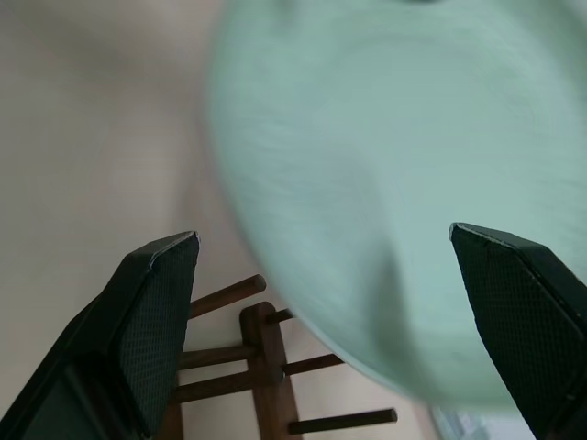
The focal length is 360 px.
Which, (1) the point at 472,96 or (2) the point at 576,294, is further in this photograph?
(1) the point at 472,96

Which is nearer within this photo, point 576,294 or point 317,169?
point 576,294

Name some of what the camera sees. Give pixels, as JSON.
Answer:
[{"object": "wooden dish rack", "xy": [266, 376]}]

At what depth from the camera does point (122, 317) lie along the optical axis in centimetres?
6.2

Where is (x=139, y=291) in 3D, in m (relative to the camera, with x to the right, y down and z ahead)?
(-0.028, 0.013, 0.067)

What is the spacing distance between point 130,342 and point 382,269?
83 millimetres

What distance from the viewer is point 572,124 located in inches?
6.53

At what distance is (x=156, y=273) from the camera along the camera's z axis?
73 mm

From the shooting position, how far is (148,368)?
6.8 cm

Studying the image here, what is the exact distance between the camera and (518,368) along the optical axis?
0.074 m

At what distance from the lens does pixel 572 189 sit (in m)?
0.159

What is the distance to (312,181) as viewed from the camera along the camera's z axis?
124mm

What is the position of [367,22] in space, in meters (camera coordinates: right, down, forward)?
(0.033, -0.083, 0.150)

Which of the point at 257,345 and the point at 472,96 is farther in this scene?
the point at 257,345

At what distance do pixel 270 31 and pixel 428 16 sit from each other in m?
0.079

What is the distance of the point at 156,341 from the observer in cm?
7.2

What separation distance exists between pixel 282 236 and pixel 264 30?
78 millimetres
